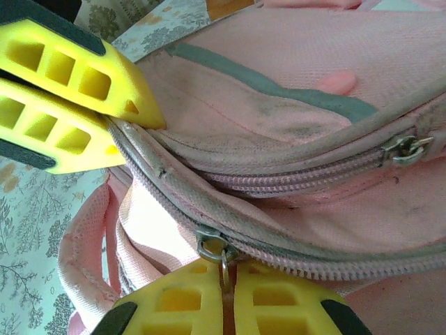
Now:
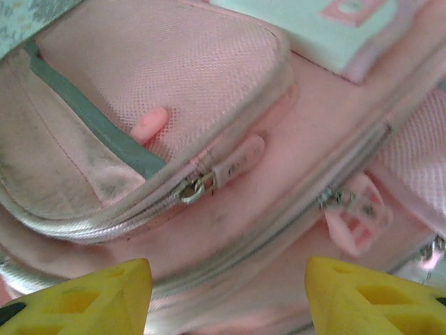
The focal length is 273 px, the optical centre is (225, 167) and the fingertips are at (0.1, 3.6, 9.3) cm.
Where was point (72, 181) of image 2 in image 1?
[236, 134]
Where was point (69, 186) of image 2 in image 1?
[235, 135]
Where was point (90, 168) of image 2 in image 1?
[263, 118]
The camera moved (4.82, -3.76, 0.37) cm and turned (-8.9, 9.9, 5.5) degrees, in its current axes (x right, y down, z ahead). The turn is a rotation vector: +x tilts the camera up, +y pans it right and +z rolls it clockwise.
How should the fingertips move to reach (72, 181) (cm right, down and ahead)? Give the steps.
Same point in image 1: (236, 134)
Lens distortion: small
Without the rotation = (236, 134) rotated by (8.9, -9.9, -5.5) degrees = (183, 91)
Parallax in x = 183 - 72 = 111 px
Pixels from centre = 183 - 225 = -42 px
Depth = (focal length * move right - pixels from centre * move ahead) / parallax = (273 * 4.82 - (-42) * 0.37) / 111 = (1315.86 - (-15.54)) / 111 = 1331.4 / 111 = 12.0 cm
Right of the camera = (x - centre x) * depth / focal length = (72 - 225) * 12.0 / 273 = -6.7 cm
Down from the camera = (y - centre y) * depth / focal length = (181 - 167) * 12.0 / 273 = 0.6 cm
From the fingertips = (right, down, depth) - fingertips = (-6.7, 0.6, 12.0) - (0.1, 3.6, 9.3) = (-6.8, -3.0, 2.7) cm
Between the fingers? no
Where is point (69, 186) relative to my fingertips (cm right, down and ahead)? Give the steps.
Same point in image 1: (235, 135)
Lens distortion: small
Without the rotation = (235, 135) rotated by (8.9, -9.9, -5.5) degrees = (182, 92)
Parallax in x = 182 - 69 = 113 px
Pixels from centre = 182 - 225 = -43 px
Depth = (focal length * move right - pixels from centre * move ahead) / parallax = (273 * 4.82 - (-43) * 0.37) / 113 = (1315.86 - (-15.91)) / 113 = 1331.77 / 113 = 11.8 cm
Right of the camera = (x - centre x) * depth / focal length = (69 - 225) * 11.8 / 273 = -6.7 cm
Down from the camera = (y - centre y) * depth / focal length = (186 - 167) * 11.8 / 273 = 0.8 cm
From the fingertips = (right, down, depth) - fingertips = (-6.7, 0.8, 11.8) - (0.1, 3.6, 9.3) = (-6.8, -2.8, 2.5) cm
Between the fingers? no
